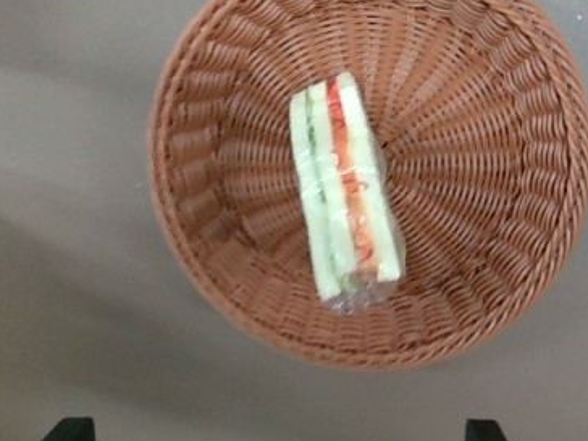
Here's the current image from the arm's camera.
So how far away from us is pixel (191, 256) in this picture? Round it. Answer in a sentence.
I'd estimate 46 centimetres.
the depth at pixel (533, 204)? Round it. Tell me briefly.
About 43 centimetres.
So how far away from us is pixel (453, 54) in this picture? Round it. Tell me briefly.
Approximately 42 centimetres.
